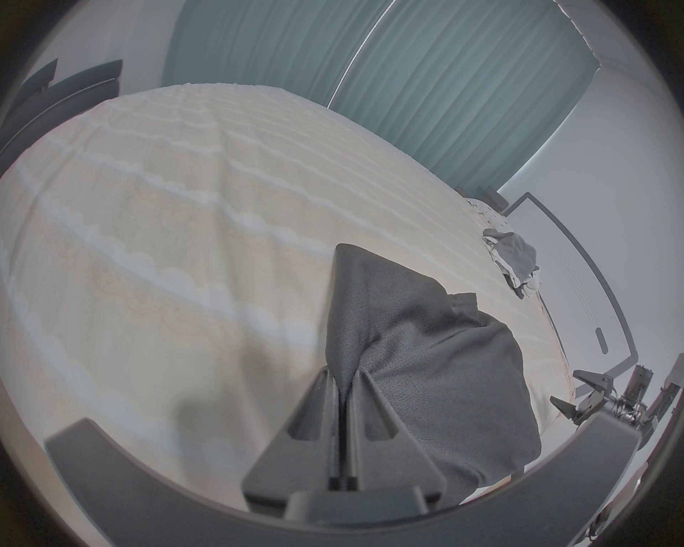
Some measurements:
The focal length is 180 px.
- nearer the camera, pixel (177, 298) or pixel (346, 105): pixel (177, 298)
- line length pixel (350, 142) to pixel (229, 177): 446 millimetres
- pixel (172, 238) camera depth: 94 millimetres
- camera-to-pixel (328, 311) distance: 128 millimetres
- pixel (365, 213) camera range: 241 millimetres
- 3D distance between pixel (172, 238) and pixel (177, 298): 45 millimetres
- pixel (350, 142)-pixel (229, 177) closer to camera: pixel (229, 177)
